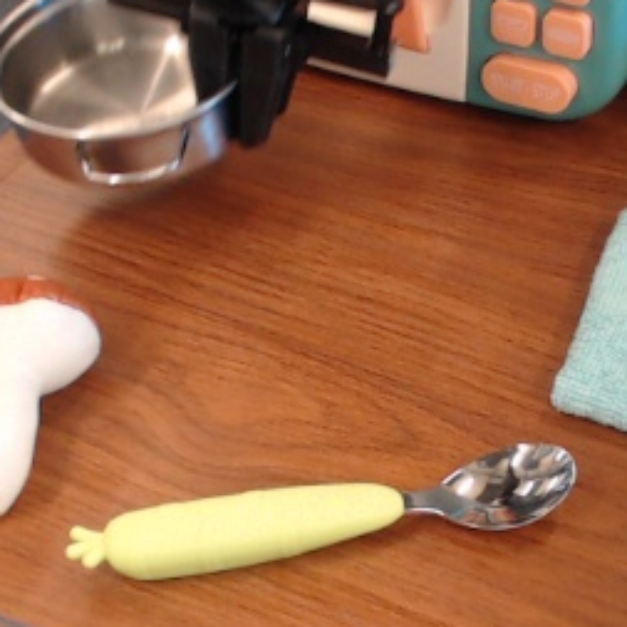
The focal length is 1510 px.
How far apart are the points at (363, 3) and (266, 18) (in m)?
0.038
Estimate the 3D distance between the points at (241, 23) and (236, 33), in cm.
0.5
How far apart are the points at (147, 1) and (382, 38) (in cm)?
8.3
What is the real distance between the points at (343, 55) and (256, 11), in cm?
3.3
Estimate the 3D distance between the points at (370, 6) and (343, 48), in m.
0.021
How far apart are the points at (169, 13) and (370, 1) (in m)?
0.073
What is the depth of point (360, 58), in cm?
50.8
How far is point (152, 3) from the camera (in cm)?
51.4
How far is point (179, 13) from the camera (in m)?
0.514
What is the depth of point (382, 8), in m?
0.491
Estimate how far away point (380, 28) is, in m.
0.501
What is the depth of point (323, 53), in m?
0.510
